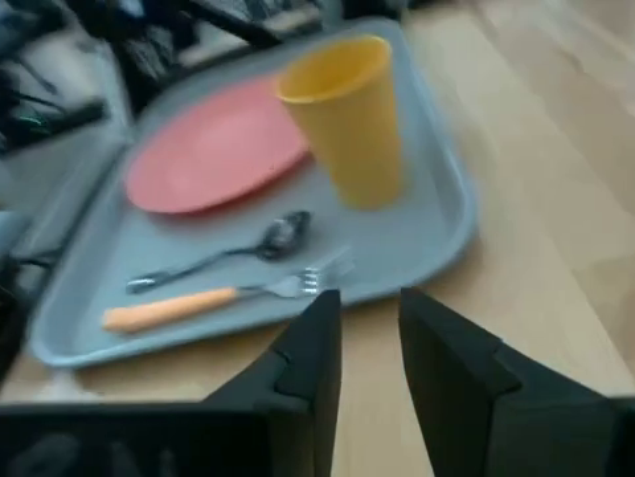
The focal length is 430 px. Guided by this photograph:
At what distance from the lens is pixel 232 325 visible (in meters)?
0.28

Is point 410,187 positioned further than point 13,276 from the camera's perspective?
No

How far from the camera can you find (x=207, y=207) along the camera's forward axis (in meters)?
0.42

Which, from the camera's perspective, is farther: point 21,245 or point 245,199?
point 21,245

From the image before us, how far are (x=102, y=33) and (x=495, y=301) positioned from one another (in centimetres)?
66.2

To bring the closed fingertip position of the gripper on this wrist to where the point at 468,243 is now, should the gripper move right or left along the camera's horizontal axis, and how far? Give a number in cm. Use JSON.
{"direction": "right", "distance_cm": 8.4}

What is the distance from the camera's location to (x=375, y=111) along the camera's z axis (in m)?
0.28

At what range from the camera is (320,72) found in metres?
0.31

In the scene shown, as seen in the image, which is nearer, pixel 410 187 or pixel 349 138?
pixel 349 138

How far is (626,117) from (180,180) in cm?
41.4

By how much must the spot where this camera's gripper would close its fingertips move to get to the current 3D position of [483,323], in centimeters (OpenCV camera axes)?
(7.7, 2.9, 12.7)

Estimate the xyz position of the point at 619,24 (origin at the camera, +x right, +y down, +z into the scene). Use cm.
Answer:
(28.8, -20.3, 39.2)

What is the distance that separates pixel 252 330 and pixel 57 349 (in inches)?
6.27

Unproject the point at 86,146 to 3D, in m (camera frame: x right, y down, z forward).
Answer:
(-0.348, -0.139, 0.661)

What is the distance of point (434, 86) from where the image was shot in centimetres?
43.1

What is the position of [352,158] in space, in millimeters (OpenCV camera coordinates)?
(25, -55, 295)

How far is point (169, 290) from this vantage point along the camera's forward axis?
1.153ft

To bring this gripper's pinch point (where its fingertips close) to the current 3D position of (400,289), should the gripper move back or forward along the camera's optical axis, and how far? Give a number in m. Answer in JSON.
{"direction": "forward", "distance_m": 0.154}

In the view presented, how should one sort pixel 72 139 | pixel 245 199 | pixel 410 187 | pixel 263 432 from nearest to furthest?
pixel 263 432 → pixel 410 187 → pixel 245 199 → pixel 72 139

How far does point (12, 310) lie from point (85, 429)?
1.495ft

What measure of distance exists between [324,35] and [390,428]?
1.735 feet

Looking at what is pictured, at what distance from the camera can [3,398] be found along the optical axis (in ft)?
1.09

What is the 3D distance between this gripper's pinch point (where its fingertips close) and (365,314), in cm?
16.3

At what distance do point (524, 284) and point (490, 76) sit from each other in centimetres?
25.2

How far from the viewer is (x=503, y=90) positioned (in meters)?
0.39

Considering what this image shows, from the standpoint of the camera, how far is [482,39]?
46.9 centimetres

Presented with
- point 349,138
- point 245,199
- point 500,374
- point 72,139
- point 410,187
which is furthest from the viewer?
point 72,139
